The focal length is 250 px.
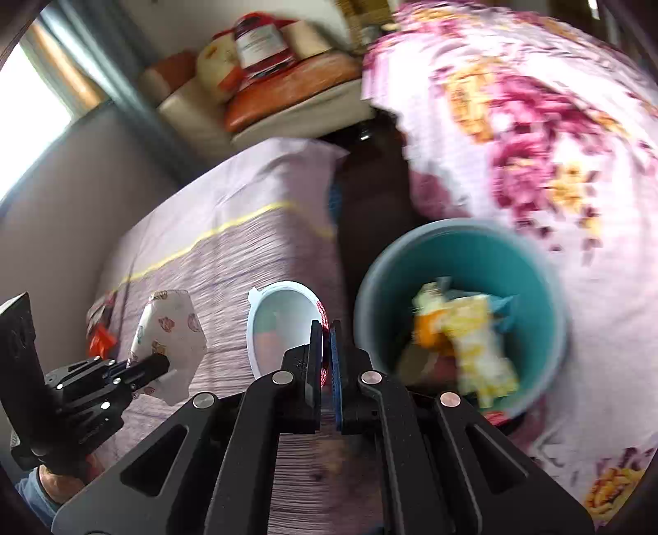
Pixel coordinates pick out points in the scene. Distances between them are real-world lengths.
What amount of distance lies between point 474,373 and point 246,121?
3.694 ft

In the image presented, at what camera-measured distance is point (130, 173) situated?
0.78 m

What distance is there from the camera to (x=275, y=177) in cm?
34.6

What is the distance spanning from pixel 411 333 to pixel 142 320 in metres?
0.32

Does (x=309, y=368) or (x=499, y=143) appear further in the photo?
(x=499, y=143)

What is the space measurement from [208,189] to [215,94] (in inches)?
41.09

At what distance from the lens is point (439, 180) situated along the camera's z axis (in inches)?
19.13

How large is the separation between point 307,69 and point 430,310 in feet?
3.77

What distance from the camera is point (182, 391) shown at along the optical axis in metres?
0.17

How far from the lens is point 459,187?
39.9 cm

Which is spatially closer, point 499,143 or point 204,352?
point 204,352

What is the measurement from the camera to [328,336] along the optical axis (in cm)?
11.6

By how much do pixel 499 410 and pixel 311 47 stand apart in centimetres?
152.8

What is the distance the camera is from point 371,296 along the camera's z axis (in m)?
0.26

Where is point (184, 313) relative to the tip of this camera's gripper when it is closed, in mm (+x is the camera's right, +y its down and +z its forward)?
(-110, 0, 42)

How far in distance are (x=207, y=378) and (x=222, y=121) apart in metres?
1.12

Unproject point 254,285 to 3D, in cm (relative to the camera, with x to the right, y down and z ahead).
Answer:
(-7.5, 2.1, 26.3)

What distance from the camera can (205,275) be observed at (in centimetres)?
30.2

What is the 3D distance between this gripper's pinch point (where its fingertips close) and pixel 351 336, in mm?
186

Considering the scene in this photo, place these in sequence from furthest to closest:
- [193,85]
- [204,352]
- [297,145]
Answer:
1. [193,85]
2. [297,145]
3. [204,352]

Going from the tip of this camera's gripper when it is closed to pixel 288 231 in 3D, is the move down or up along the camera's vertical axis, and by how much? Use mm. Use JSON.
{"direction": "up", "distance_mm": 76}

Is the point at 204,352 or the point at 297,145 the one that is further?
the point at 297,145

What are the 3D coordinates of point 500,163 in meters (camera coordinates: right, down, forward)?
(0.214, -0.125, 0.236)

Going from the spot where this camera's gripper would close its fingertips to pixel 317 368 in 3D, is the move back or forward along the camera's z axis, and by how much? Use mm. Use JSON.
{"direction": "back", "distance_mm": 41}

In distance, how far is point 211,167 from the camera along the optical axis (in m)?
1.05

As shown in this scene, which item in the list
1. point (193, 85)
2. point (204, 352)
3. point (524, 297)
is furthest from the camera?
point (193, 85)

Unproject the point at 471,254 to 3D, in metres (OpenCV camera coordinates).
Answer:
(0.195, -0.015, 0.298)
